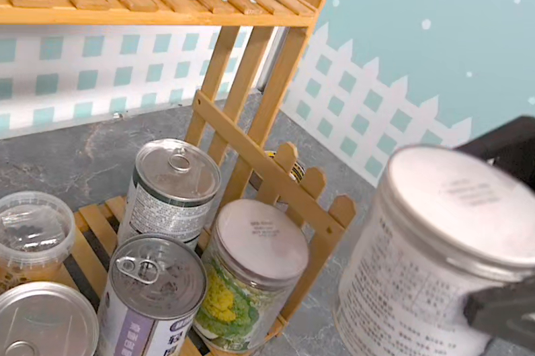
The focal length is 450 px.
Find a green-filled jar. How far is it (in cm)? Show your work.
Position in the image: (254, 257)
Endpoints: (204, 263), (290, 293)
Apparent size = sqrt((290 - 204)^2 + (293 - 263)^2) = 91 px
Actual size: about 7.4 cm
Distance = focal length * actual size / apparent size = 450 * 7.4 / 91 = 36.6 cm
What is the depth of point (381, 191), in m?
0.23
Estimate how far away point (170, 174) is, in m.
0.38
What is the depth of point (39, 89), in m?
0.60
